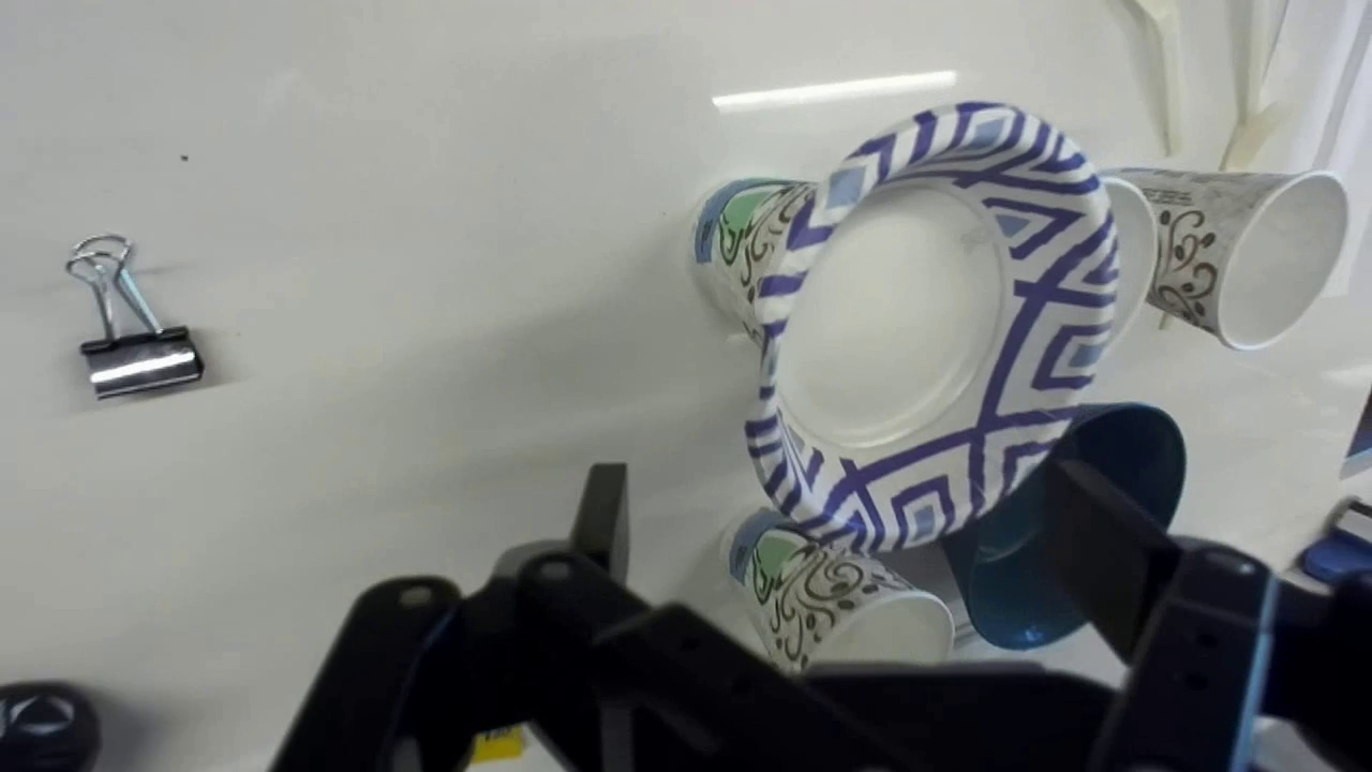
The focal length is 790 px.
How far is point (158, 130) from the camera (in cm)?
26.8
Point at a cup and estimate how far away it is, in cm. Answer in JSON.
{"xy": [1250, 226], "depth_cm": 35.6}
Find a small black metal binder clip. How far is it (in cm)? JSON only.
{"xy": [150, 360], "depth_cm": 28.4}
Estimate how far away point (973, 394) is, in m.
0.296
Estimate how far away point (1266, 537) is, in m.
0.722
